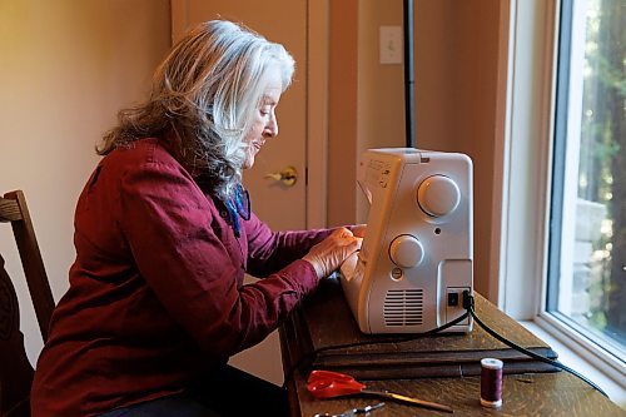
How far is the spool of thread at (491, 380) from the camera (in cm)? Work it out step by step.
Opposite edges: (491, 358), (490, 407)
Physical span parallel to the image plane ≈ 6.6 cm
Span in the image = √((491 − 490)² + (407 − 358)²) = 49 px
Focal length ≈ 680 px
Depth = focal length × physical span ÷ span in the image = 680 × 6.6 ÷ 49 = 91.6 cm
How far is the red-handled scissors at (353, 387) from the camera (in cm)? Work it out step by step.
Opposite edges: (307, 391), (447, 406)
Physical span parallel to the image plane ≈ 19.5 cm
Span in the image = √((447 − 307)² + (406 − 391)²) = 141 px
Depth = focal length × physical span ÷ span in the image = 680 × 19.5 ÷ 141 = 94.0 cm
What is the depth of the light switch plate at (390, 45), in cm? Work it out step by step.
Opposite edges: (391, 25), (391, 64)
Physical span parallel to the image plane ≈ 12.0 cm
Span in the image = 64 − 25 = 39 px
Depth = focal length × physical span ÷ span in the image = 680 × 12.0 ÷ 39 = 209.2 cm
